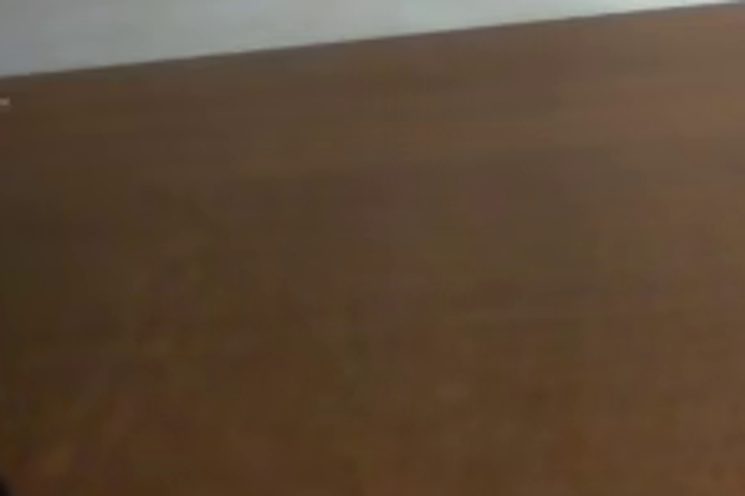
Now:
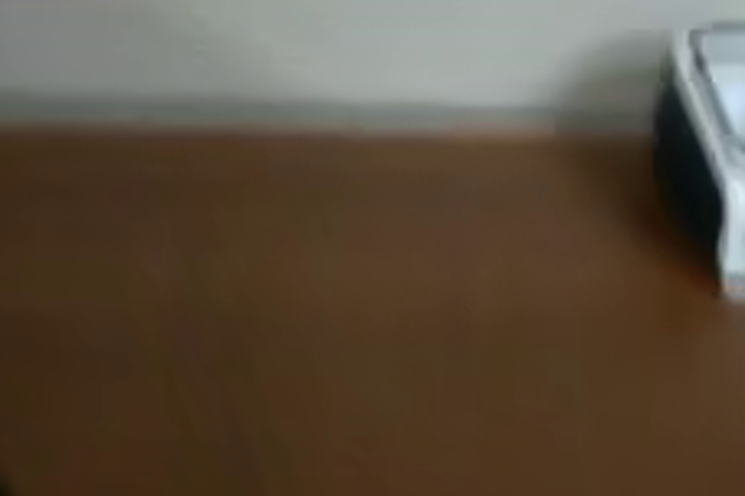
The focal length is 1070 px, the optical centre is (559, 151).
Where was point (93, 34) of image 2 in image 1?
out of view
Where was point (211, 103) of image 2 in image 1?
[522, 11]
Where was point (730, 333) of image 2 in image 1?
out of view
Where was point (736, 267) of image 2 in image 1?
out of view
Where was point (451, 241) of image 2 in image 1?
out of view
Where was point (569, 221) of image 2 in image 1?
out of view
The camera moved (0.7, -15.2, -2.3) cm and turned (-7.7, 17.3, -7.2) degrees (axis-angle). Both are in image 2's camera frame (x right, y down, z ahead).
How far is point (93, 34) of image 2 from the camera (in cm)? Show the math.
In image 1: out of view, so can't triangulate
Depth ≈ 56.7 cm
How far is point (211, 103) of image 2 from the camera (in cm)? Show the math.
In image 1: (522, 11)
Lens distortion: small
Corrected for the turn = (522, 11) rotated by (7.7, -17.3, 7.2) degrees = (209, -177)
Parallax in y = -177 - 103 = -280 px
Pixels from centre = -177 - 151 = -328 px
Depth = (focal length · move down - pixels from centre · move ahead) / parallax = (1070 · (-15.2) - (-328) · (-2.3)) / (-280) = (-16264 - 754.4) / (-280) = -17018.4 / (-280) = 60.8 cm
